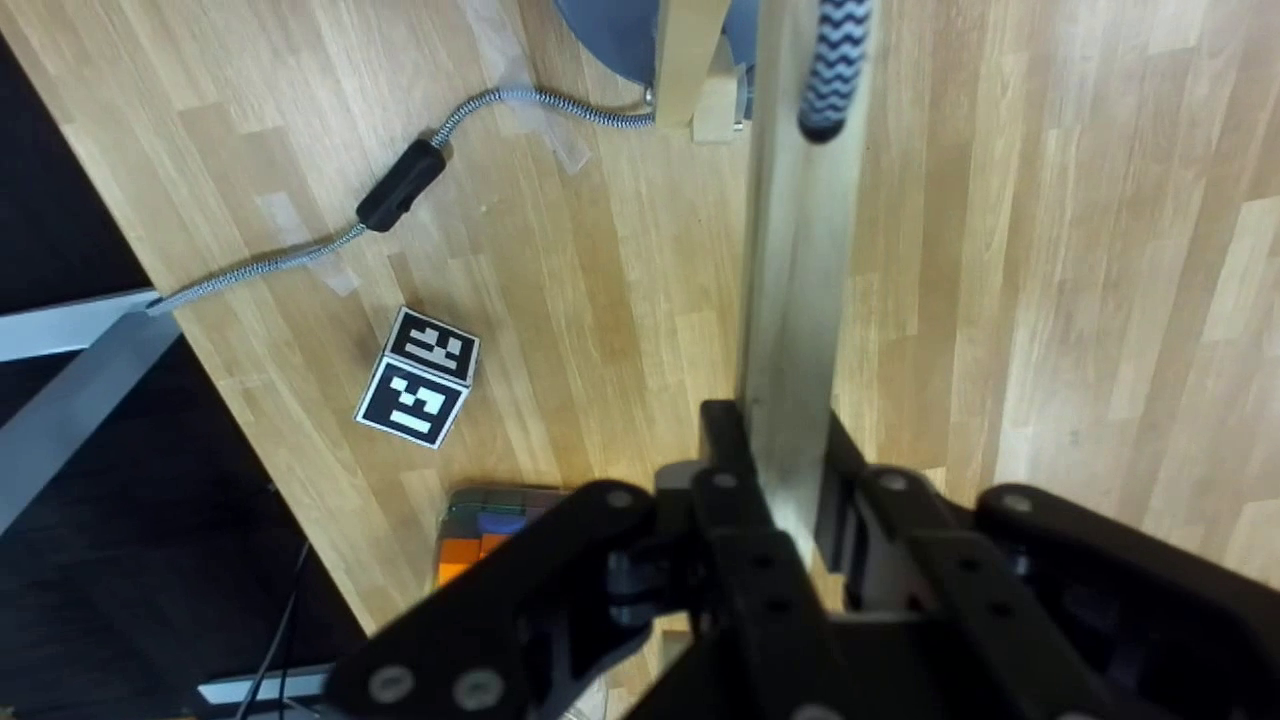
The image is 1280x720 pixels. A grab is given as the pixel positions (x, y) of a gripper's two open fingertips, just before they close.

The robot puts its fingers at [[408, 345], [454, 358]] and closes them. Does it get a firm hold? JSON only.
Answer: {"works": false, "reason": "too_narrow"}

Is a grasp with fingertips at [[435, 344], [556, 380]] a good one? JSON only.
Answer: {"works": false, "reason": "finger_hits_object"}

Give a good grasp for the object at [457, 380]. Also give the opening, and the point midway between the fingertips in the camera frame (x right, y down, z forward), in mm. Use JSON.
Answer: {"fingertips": [[361, 351], [479, 394]], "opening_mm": 74, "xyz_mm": [-134, 6, 451]}

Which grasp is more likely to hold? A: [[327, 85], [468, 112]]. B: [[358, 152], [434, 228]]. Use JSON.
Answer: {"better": "B", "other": "misses"}

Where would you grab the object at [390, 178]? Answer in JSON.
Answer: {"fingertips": [[348, 173], [412, 239]]}

